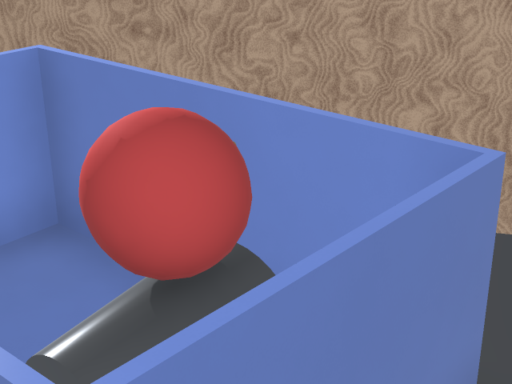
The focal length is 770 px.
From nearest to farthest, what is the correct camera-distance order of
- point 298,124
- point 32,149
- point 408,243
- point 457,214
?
point 408,243 → point 457,214 → point 298,124 → point 32,149

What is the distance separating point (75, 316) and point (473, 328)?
205 millimetres

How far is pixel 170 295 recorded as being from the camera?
28.9 cm

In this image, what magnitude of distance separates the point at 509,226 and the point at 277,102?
1.731 feet

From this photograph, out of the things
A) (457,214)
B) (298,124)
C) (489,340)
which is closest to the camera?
(457,214)

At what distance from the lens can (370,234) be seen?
0.227 m

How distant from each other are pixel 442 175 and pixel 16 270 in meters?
0.265

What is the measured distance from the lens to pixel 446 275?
0.276 m

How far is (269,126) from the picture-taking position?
35.8 cm

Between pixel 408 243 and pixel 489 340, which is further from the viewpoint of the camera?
pixel 489 340

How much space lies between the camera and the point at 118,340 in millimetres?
270

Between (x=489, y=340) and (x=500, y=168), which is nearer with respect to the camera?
(x=500, y=168)

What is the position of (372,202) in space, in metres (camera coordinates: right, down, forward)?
(0.050, 0.005, 0.331)

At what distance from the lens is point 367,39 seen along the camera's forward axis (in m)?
0.768

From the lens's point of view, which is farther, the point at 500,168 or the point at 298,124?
the point at 298,124

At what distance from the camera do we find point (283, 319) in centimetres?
20.2

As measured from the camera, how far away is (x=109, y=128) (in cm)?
28.1

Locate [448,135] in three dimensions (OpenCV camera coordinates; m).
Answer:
(0.196, -0.058, 0.786)

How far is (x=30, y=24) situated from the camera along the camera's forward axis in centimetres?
84.8

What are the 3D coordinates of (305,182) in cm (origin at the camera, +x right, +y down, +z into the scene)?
(2.3, -0.5, 35.3)

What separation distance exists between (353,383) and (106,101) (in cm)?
25.1

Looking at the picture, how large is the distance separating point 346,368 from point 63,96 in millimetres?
289

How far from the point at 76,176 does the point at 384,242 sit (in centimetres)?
28.8
